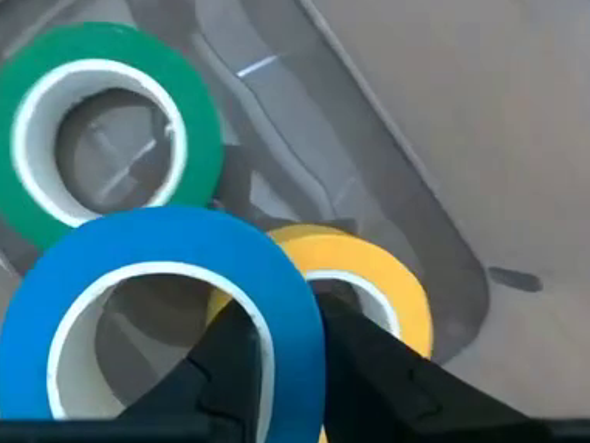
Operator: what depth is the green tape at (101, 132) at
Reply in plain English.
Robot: 5.9 inches, roughly.
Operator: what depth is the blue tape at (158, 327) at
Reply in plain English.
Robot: 6.1 inches, roughly.
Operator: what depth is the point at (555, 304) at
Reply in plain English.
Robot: 7.1 inches, roughly.
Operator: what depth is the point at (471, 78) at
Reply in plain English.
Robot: 6.7 inches, roughly.
